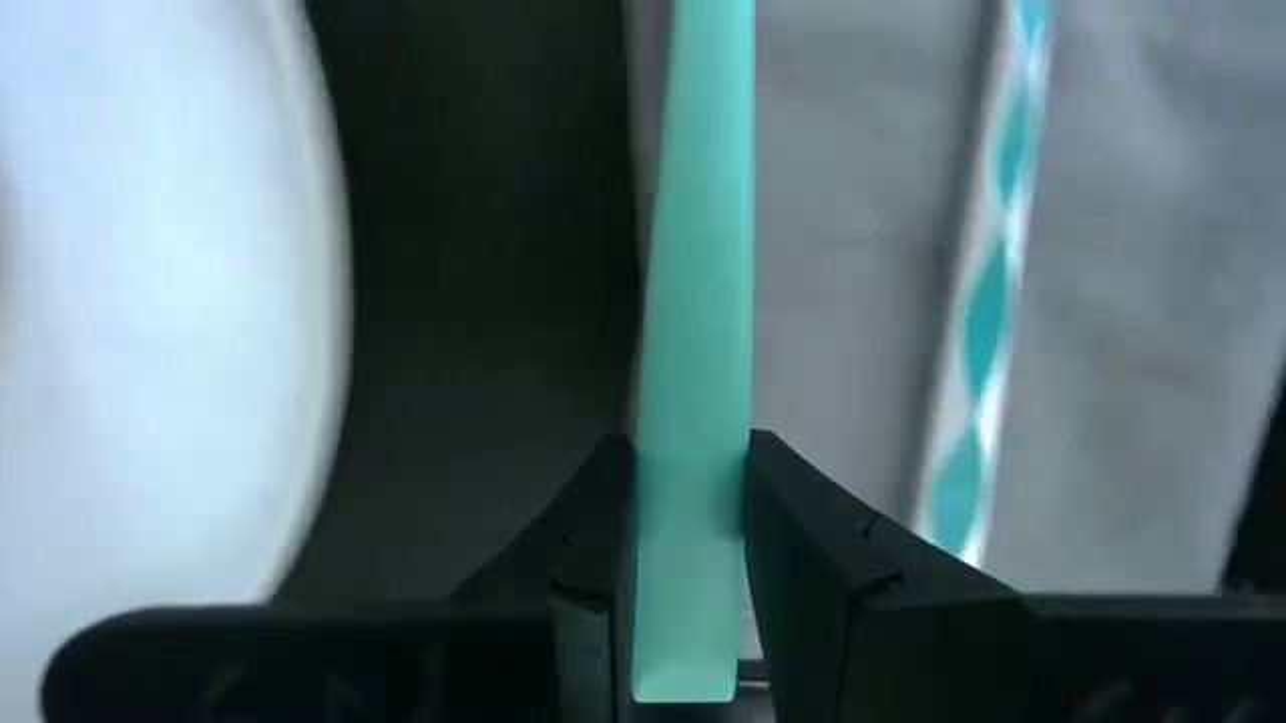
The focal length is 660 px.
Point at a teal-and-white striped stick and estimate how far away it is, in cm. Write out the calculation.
Location: (961, 440)
Edges: (955, 275), (1019, 283)
Size in the image = √((1019 - 955)² + (283 - 275)²) = 64 px
Physical size ≈ 1.2 cm
Depth = focal length · physical size / size in the image = 660 · 1.2 / 64 = 12.4 cm
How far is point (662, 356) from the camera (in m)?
0.097
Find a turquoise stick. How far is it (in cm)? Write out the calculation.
Location: (698, 308)
Edges: (643, 349), (752, 353)
Size in the image = √((752 - 643)² + (353 - 349)²) = 109 px
Physical size ≈ 1.6 cm
Depth = focal length · physical size / size in the image = 660 · 1.6 / 109 = 9.7 cm
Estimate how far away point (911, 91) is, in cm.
11.8
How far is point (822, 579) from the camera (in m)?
0.065
